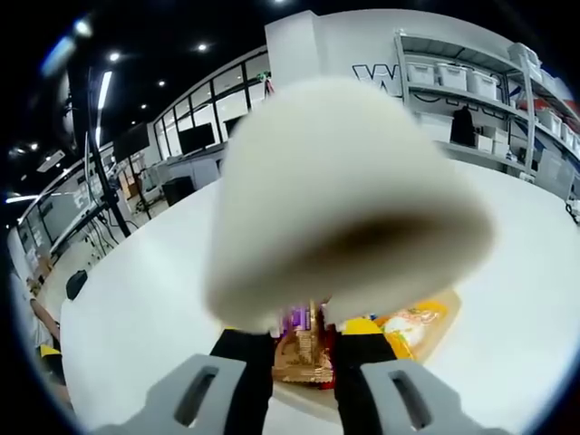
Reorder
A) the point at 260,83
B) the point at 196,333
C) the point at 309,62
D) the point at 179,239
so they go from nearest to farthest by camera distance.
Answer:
the point at 196,333 → the point at 179,239 → the point at 309,62 → the point at 260,83

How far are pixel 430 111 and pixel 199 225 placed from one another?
2.550 m

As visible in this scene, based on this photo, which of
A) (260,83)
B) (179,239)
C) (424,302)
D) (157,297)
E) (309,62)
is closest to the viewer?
(424,302)

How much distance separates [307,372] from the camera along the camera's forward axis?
0.093 meters

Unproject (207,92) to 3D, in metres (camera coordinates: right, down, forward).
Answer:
(-2.050, -2.953, 3.065)

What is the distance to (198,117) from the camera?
137.71 inches

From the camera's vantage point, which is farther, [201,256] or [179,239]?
[179,239]

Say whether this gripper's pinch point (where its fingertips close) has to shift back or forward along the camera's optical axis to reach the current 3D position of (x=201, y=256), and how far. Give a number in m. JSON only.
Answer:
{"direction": "forward", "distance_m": 0.142}

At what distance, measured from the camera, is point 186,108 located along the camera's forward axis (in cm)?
346.5

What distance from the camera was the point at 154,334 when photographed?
14.8cm

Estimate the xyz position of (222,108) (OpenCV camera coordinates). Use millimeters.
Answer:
(-1618, -2472, 3179)

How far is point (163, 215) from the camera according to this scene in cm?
46.5

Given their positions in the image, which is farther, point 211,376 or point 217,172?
point 217,172

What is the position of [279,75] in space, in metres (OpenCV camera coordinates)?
(-0.271, -1.974, 1.907)

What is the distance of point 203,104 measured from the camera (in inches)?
128.50

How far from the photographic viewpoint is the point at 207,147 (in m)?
2.330

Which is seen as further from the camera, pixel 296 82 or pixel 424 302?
pixel 296 82

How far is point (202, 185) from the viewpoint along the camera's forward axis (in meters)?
2.053

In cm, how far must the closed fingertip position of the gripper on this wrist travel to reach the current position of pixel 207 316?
12.9

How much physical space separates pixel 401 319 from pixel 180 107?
18.417 ft

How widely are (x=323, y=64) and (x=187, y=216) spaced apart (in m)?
2.432

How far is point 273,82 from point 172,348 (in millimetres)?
2776

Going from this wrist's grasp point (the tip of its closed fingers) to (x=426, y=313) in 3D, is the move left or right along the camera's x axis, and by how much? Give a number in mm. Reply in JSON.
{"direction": "right", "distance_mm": 92}

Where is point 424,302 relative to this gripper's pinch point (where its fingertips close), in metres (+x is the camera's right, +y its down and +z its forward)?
(0.094, 0.009, 0.002)

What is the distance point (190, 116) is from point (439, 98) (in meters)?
4.977

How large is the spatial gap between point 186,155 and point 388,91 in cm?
271.6

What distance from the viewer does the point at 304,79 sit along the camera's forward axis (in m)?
1.838
